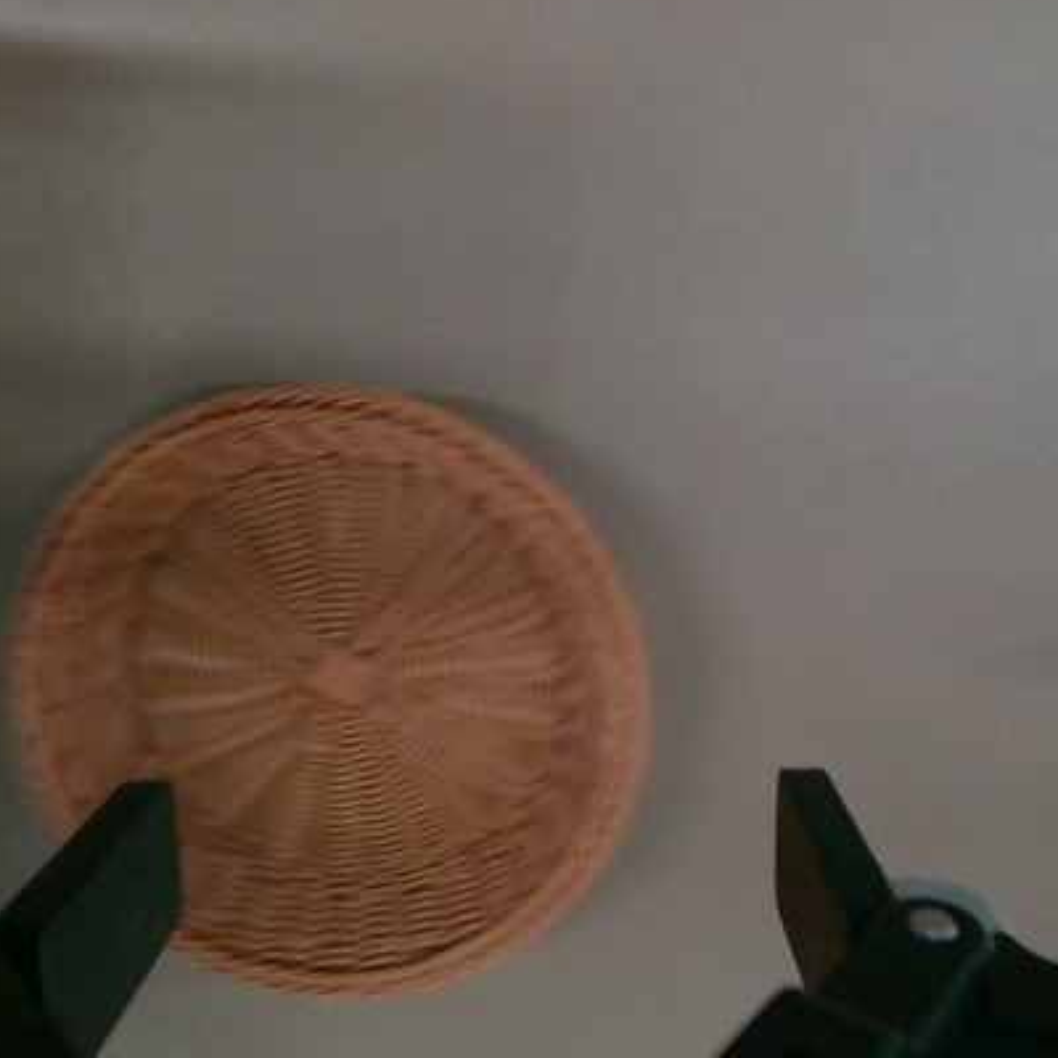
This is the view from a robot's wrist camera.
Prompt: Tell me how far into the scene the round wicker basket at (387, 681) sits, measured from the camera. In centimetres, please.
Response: 50.7cm

